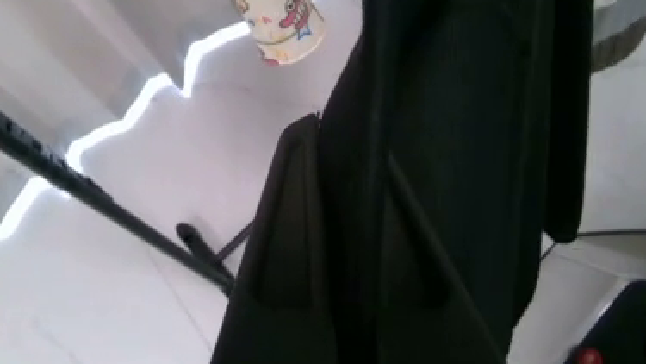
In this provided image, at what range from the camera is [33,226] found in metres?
1.316

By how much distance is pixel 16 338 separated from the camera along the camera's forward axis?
1208 millimetres

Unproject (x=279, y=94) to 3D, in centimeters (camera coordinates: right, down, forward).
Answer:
(-10.6, -21.4, 135.1)

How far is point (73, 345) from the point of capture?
1.179m

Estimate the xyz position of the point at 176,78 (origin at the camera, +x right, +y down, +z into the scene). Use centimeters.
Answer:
(-37.9, -26.8, 141.5)

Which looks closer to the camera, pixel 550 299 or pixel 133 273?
pixel 550 299

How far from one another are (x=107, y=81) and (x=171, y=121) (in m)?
0.187

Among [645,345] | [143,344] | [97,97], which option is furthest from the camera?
[97,97]

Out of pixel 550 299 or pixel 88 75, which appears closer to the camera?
pixel 550 299

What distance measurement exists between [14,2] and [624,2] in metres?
1.138

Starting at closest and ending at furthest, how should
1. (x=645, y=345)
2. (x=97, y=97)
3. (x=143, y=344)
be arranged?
(x=645, y=345) < (x=143, y=344) < (x=97, y=97)

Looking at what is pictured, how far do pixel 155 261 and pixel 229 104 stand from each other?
41.5cm

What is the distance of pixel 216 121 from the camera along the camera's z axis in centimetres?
134.8

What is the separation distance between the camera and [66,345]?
1.182m

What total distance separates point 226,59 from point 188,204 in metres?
0.399

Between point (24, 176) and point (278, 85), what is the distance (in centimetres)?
67.0

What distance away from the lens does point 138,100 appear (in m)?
1.410

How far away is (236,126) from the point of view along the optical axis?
4.381ft

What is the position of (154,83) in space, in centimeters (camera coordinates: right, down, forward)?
(-43.9, -25.5, 141.4)

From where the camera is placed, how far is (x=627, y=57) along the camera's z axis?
3.927ft

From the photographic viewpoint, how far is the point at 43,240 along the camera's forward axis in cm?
129.6

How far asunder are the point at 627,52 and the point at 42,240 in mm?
1358

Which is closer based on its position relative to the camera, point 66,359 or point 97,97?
point 66,359
